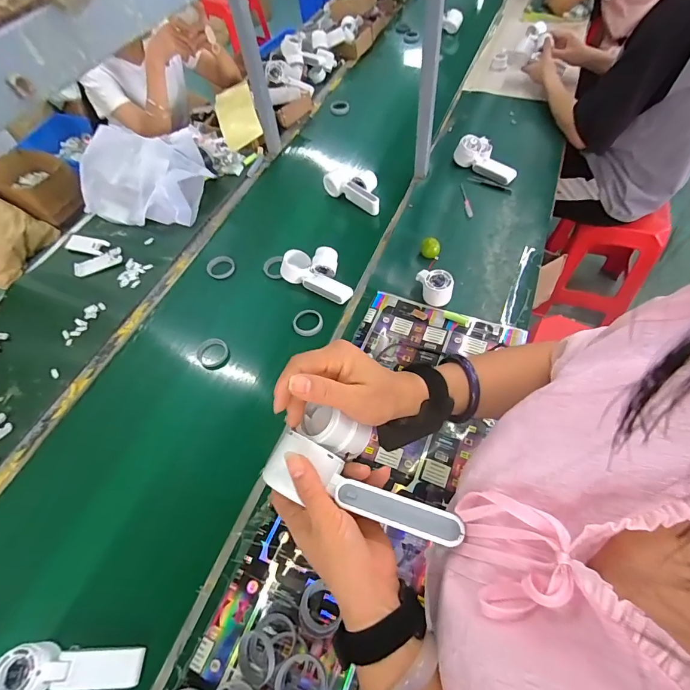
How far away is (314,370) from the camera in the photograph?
1.015 feet

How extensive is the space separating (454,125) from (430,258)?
51.2 cm

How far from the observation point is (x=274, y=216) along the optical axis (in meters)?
1.006

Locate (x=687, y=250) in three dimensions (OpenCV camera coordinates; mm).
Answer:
(1703, -466, 1832)

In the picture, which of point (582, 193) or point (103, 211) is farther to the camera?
point (582, 193)

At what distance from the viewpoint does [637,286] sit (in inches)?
51.21

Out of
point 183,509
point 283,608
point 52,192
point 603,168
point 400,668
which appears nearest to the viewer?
point 400,668

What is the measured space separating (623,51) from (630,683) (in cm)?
117.3

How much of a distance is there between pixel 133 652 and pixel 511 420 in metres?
0.581

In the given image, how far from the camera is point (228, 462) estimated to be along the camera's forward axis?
0.697 m

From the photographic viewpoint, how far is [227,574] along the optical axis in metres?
0.551

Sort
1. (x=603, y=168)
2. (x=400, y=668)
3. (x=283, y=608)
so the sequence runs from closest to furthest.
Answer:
(x=400, y=668) < (x=283, y=608) < (x=603, y=168)

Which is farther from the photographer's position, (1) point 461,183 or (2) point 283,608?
(1) point 461,183

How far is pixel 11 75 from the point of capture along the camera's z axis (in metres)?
0.207

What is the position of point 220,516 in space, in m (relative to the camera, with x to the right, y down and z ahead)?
(-0.201, 0.281, 0.633)

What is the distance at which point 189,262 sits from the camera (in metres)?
0.924

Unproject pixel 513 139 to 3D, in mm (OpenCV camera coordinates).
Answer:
(463, -557, 1044)

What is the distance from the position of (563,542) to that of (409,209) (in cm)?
84.9

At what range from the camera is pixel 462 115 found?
110.2 centimetres

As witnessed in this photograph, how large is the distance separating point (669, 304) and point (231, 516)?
0.641 m

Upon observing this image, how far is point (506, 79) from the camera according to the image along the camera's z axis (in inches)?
48.02

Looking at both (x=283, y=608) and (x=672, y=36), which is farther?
(x=672, y=36)

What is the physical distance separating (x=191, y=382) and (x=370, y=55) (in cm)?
139.4
